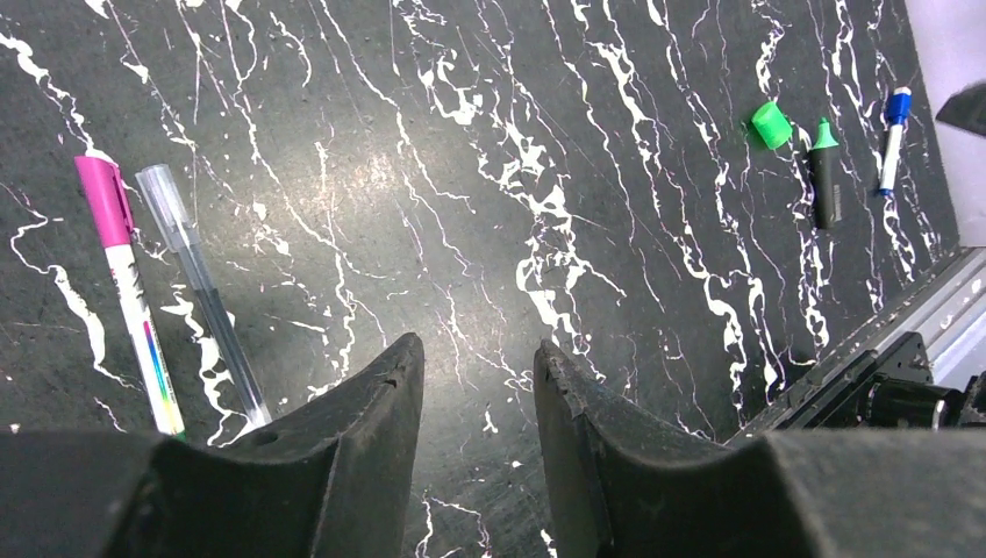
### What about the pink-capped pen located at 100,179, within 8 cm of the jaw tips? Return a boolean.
false

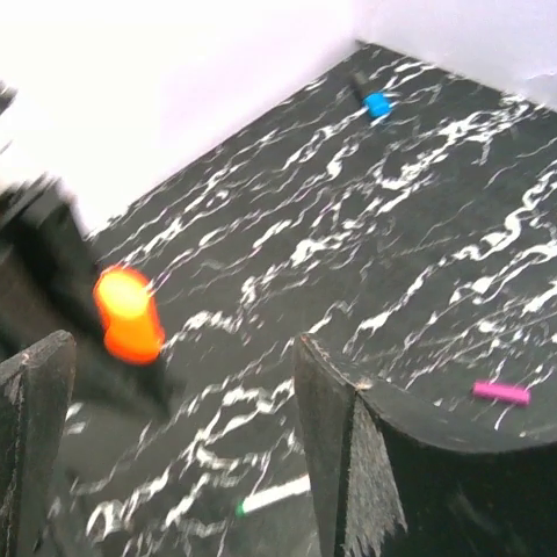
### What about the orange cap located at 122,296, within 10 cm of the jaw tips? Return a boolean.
true

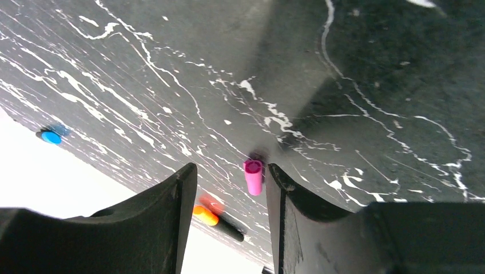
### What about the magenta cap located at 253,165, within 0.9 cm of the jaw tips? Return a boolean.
false

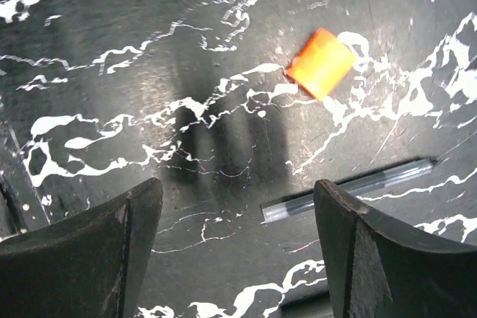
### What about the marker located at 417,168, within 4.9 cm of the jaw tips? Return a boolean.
false

